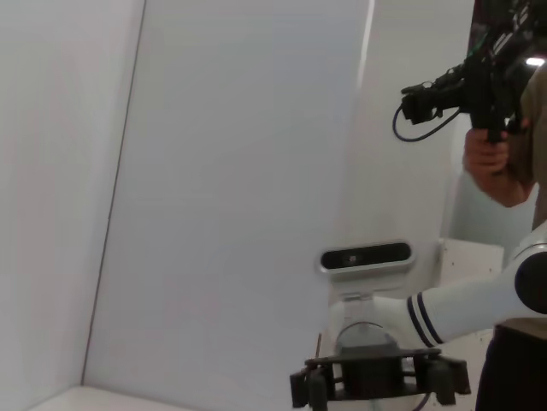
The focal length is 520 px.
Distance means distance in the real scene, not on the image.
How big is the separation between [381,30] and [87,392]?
163.4 cm

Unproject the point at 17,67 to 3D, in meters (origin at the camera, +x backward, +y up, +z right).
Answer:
(-0.629, 0.168, -0.299)

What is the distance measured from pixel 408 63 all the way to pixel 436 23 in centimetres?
18.0

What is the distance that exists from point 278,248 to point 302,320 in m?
0.122

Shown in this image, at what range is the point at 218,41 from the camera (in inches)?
35.65

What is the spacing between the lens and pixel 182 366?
85.9 centimetres

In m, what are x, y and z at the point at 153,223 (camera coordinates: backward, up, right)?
(-0.884, -0.026, -0.194)

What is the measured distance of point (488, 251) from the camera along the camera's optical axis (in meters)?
1.748

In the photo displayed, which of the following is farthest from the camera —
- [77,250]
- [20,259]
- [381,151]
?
[381,151]

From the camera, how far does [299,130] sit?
0.869 m

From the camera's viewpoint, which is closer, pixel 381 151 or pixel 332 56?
pixel 332 56

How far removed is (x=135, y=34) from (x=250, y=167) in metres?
0.311

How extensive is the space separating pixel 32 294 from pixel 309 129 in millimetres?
486

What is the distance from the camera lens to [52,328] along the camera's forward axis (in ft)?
2.530

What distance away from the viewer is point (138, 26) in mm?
924

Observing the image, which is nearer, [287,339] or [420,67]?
[287,339]

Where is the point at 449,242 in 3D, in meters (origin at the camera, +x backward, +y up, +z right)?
(-1.802, -0.120, 0.624)

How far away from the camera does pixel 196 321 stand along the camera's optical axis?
0.862 m

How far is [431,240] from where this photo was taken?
1.839 metres

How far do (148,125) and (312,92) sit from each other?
28.8 cm

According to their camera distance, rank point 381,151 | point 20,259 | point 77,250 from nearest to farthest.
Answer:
point 20,259, point 77,250, point 381,151

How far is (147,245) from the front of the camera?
882mm

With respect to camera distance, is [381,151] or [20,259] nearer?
[20,259]
